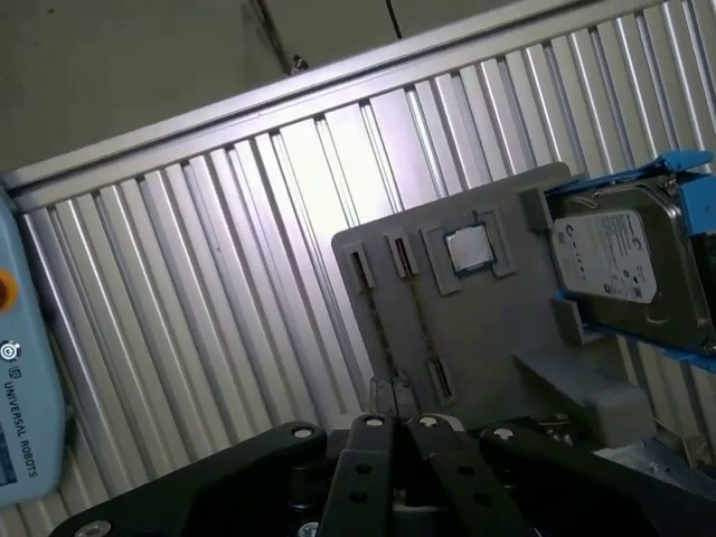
What's the minimum gripper opening that fits around the small square chip near (468, 250), in cm?
Answer:
3.2
Is the small square chip near (468, 250) or the silver hard drive near (621, 263) the nearer one?
Answer:
silver hard drive
